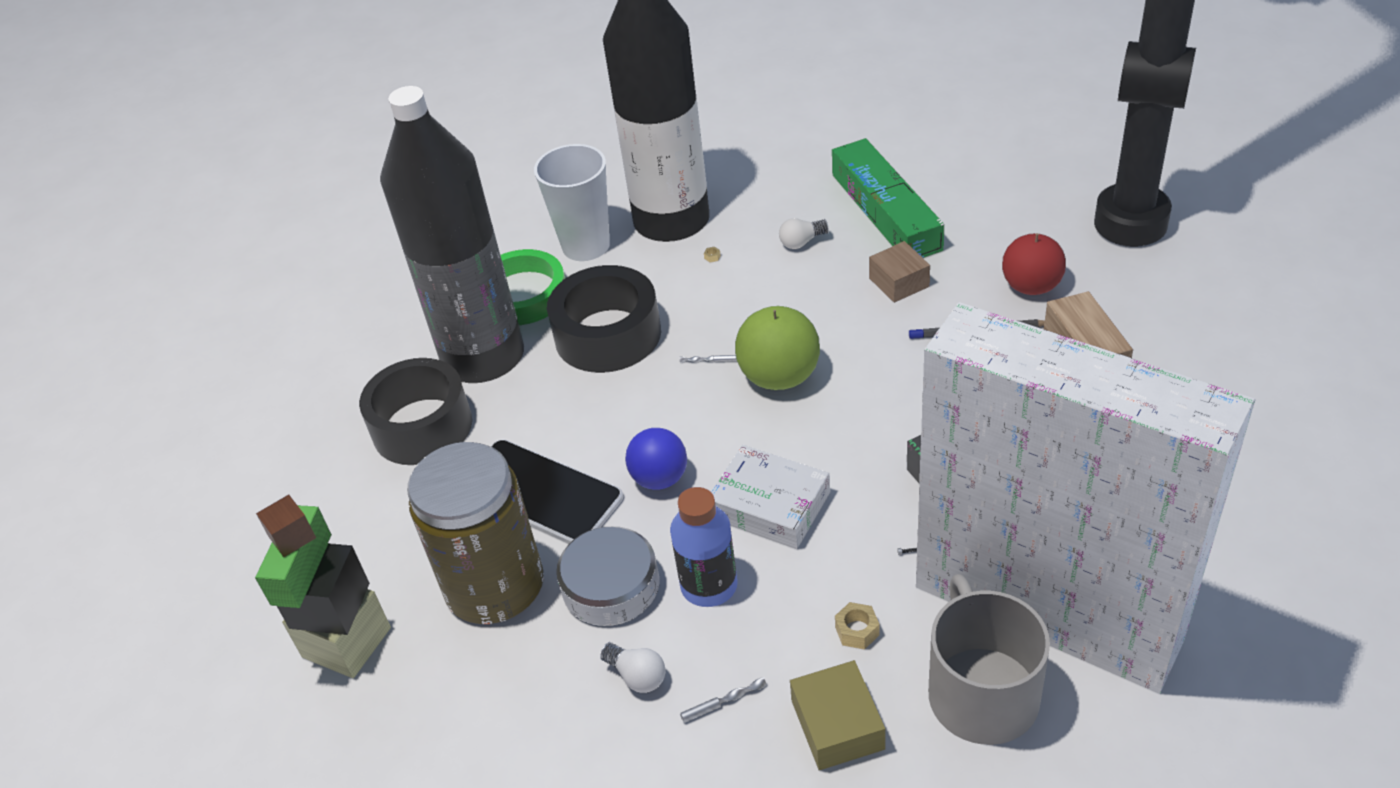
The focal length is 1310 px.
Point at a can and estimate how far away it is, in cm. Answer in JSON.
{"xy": [608, 575], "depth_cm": 109.8}
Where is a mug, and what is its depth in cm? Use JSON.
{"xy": [987, 655], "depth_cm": 104.5}
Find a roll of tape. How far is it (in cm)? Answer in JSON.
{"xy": [601, 297], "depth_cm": 137.2}
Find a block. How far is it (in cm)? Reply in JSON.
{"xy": [295, 567], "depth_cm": 100.4}
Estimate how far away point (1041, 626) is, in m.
0.972
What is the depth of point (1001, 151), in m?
1.515
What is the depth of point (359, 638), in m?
1.084
